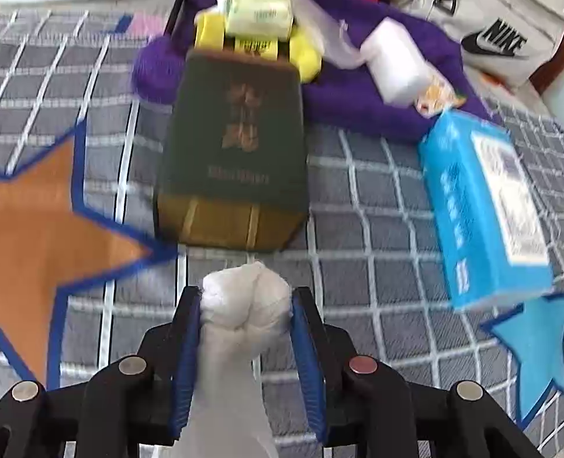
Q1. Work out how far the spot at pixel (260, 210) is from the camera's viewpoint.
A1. Roughly 17.5 centimeters.

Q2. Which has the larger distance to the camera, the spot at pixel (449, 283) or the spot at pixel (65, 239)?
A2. That would be the spot at pixel (449, 283).

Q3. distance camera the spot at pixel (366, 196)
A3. The spot at pixel (366, 196) sits about 27.4 centimeters away.

